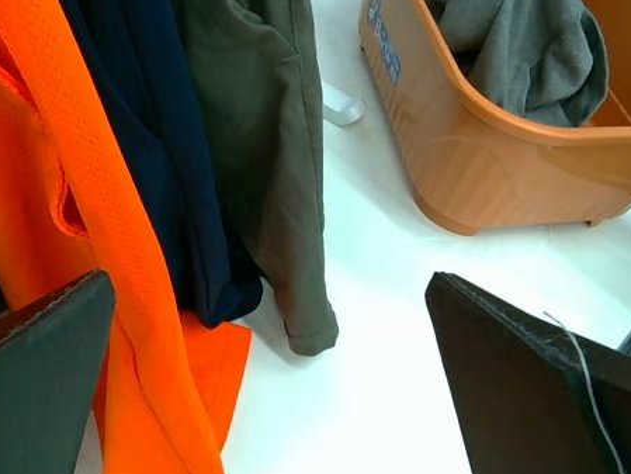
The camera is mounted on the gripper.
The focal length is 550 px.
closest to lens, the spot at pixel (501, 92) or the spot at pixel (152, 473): the spot at pixel (152, 473)
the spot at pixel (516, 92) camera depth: 488 mm
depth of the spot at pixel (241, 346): 437 mm
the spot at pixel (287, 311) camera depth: 405 mm
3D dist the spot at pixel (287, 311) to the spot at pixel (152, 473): 156 mm
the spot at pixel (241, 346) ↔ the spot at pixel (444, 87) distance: 262 mm
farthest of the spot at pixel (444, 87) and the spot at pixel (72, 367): the spot at pixel (444, 87)
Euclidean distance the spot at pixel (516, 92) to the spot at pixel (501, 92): 16 mm
